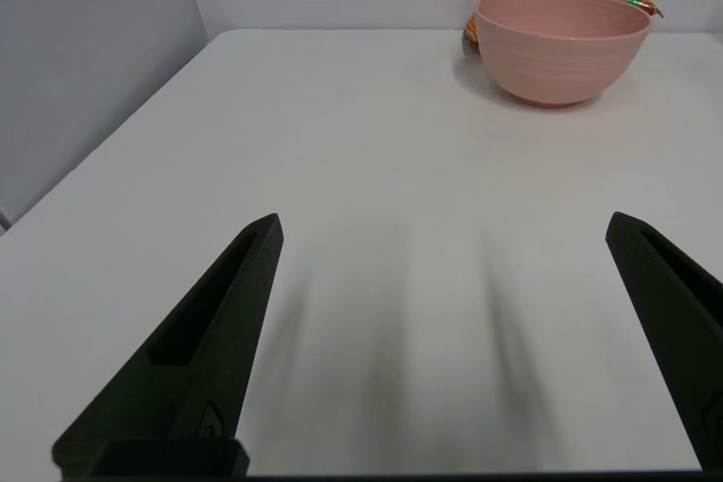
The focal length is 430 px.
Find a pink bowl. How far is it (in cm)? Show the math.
Pixel: (559, 43)
Endpoints: (481, 52), (636, 52)
Span in pixels = 636 - 481 = 155 px
Physical span: about 12.4 cm
Distance from the camera = focal length * physical span / span in pixels = 430 * 12.4 / 155 = 34.4 cm
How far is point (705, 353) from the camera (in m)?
0.081
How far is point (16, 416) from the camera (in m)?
0.180
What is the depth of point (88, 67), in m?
0.347
